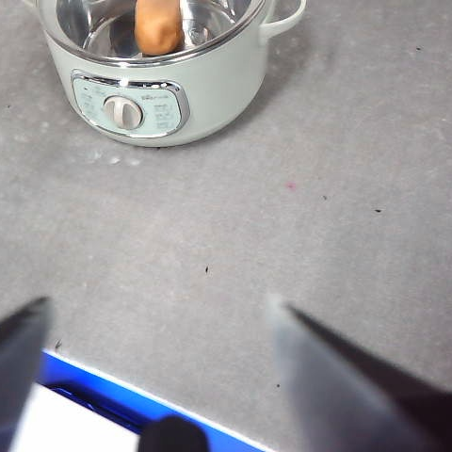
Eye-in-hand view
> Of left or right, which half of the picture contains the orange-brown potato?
Left
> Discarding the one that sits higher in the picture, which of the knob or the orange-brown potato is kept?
The knob
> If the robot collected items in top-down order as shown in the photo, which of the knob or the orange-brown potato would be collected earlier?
The orange-brown potato
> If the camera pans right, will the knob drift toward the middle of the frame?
No
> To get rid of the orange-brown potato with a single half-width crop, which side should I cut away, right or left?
Left
